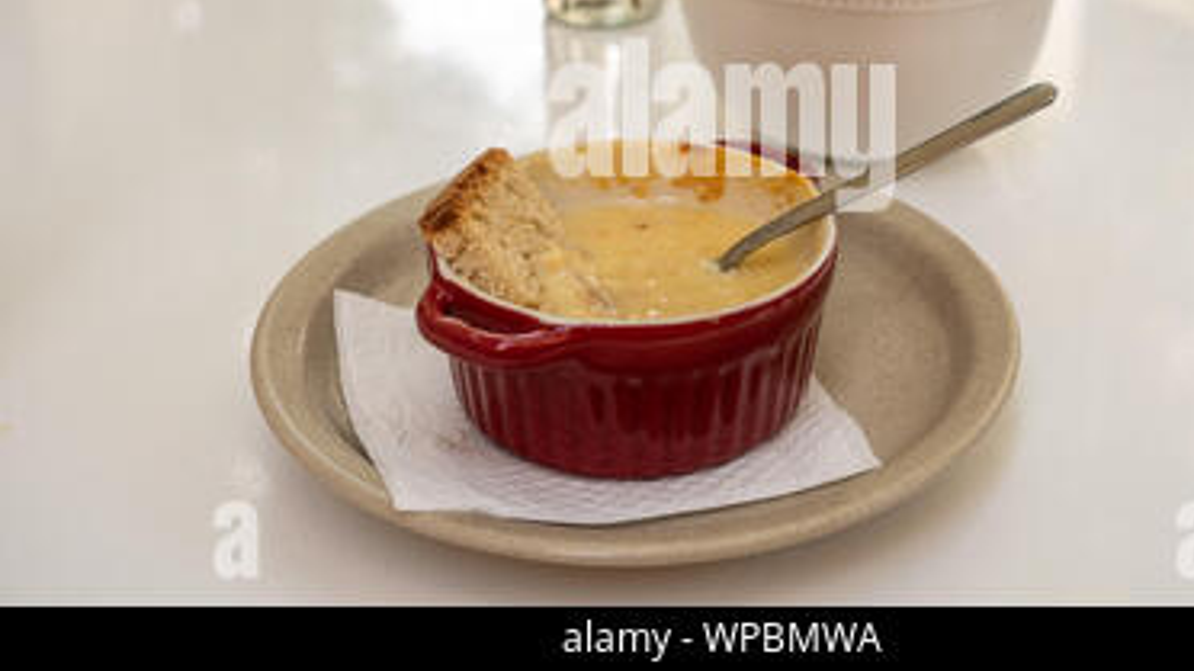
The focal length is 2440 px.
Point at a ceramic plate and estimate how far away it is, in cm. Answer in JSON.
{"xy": [868, 357], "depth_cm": 70.8}
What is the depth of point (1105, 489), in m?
0.662
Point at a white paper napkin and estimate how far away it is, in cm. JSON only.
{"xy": [531, 489], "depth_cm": 63.7}
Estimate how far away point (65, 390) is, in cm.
69.7
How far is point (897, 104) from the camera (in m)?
0.818
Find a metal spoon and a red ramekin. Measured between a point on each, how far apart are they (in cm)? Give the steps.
Metal spoon: pixel (897, 171), depth ≈ 67.7 cm
Red ramekin: pixel (630, 377), depth ≈ 62.3 cm
Offset in the image plane ≈ 8.9 cm
Depth offset = 67.7 − 62.3 = 5.4 cm
Straight-line distance = √(offset in the image plane² + depth offset²) = √(8.9² + 5.4²) = 10.4 cm
